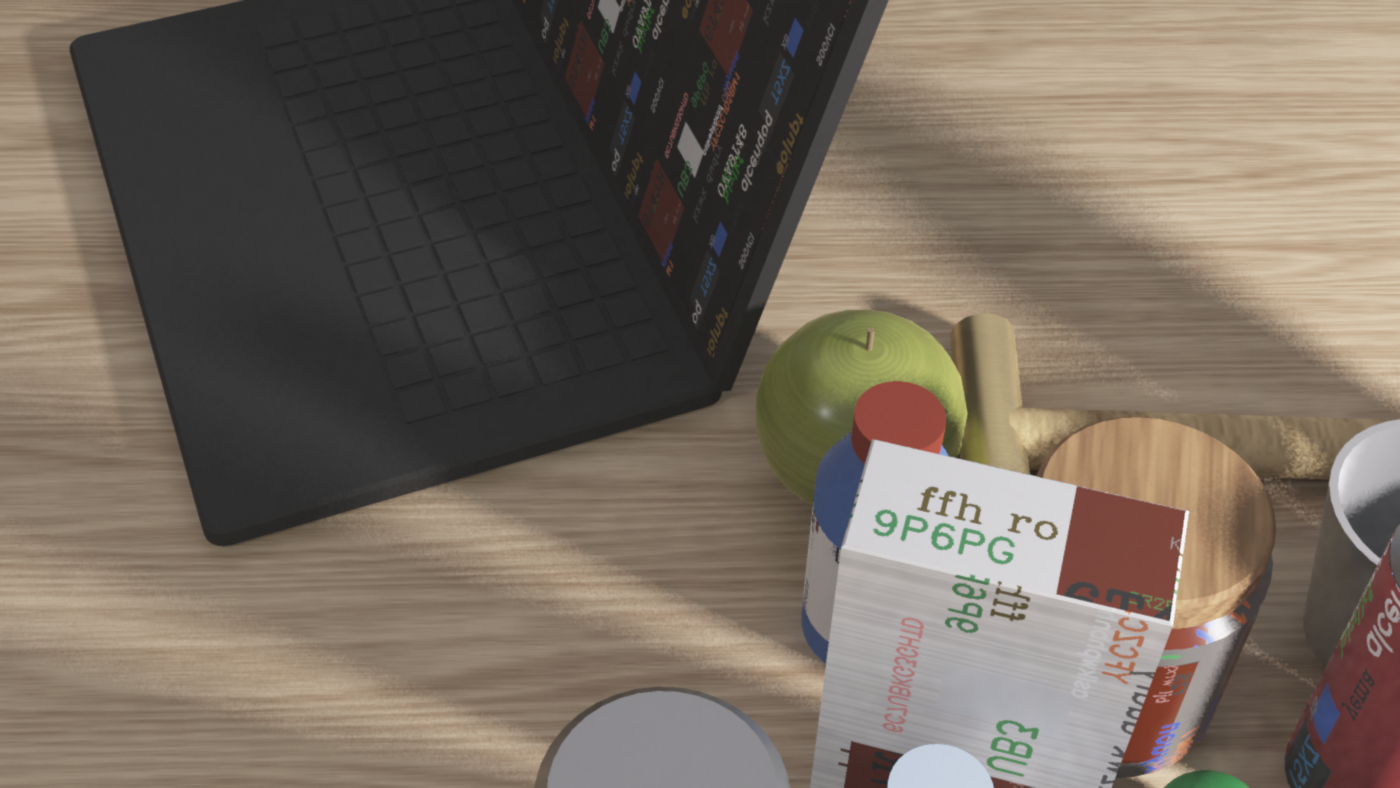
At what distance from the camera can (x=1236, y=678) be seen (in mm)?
695

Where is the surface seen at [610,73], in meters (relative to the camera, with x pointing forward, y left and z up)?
(0.829, 0.039, 0.141)

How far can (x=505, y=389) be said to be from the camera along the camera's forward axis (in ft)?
2.500

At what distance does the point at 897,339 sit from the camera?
703 millimetres

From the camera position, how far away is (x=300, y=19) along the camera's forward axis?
91.1 cm

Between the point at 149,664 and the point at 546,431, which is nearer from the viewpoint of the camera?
the point at 149,664

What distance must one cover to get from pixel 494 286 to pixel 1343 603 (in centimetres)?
36.2

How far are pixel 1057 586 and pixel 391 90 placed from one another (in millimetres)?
481

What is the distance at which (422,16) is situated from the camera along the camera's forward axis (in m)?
0.915

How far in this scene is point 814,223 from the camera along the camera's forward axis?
0.846 metres

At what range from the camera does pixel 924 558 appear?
0.514 m

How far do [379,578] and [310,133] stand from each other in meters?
0.243

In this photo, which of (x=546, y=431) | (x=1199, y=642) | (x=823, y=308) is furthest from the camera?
(x=823, y=308)

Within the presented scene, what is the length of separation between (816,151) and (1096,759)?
0.245m

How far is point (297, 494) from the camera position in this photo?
727 mm

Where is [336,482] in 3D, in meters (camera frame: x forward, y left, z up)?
(0.731, 0.141, -0.034)

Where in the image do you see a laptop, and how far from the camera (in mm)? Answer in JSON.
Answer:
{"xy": [451, 224], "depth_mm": 823}

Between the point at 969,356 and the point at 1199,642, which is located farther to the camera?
the point at 969,356
